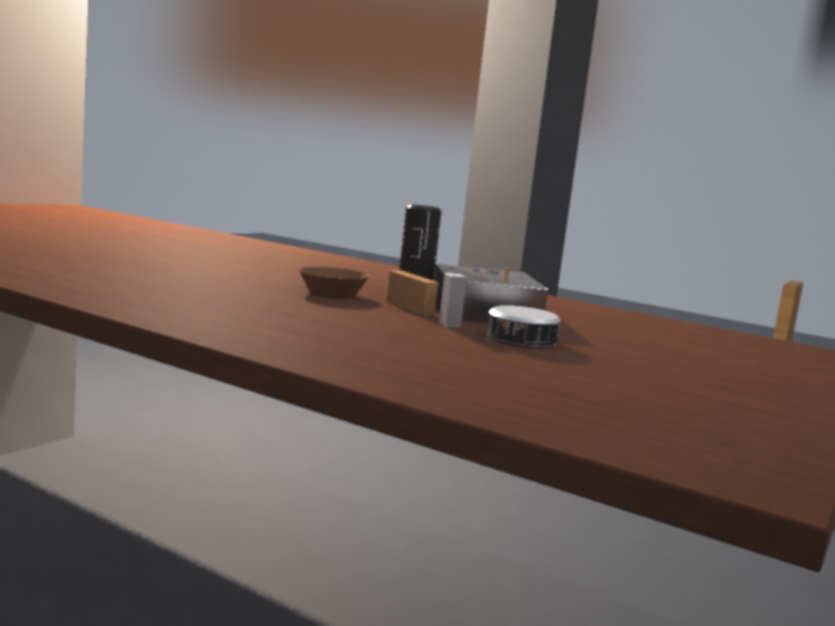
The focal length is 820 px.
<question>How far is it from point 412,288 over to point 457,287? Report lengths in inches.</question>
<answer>3.9</answer>
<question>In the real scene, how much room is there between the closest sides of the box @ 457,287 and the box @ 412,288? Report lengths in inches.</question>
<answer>1.8</answer>
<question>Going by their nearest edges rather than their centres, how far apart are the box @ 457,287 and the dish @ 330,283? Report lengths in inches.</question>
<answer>5.7</answer>
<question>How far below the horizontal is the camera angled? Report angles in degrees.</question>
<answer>11</answer>
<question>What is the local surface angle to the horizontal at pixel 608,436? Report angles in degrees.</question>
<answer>0</answer>
